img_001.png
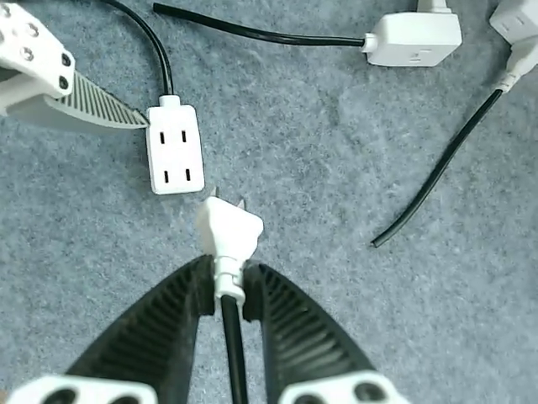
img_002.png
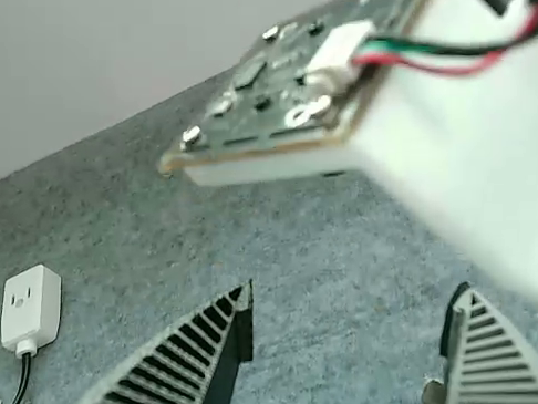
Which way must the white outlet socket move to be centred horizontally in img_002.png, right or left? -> right
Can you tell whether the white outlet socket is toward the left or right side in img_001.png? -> left
